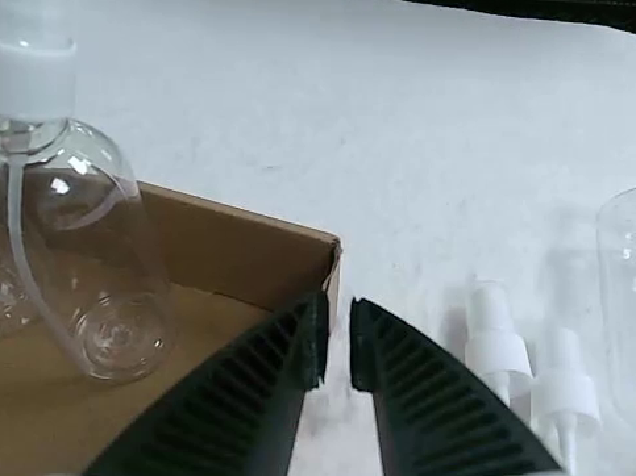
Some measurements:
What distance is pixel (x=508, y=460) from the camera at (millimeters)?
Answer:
around 86 millimeters
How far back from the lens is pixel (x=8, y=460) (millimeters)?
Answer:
around 205 millimeters
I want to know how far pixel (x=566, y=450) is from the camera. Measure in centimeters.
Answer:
around 20.3 centimeters
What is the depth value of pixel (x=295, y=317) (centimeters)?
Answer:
around 13.0 centimeters
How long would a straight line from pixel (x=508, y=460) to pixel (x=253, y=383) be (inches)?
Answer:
around 1.8 inches
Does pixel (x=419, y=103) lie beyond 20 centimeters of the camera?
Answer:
yes
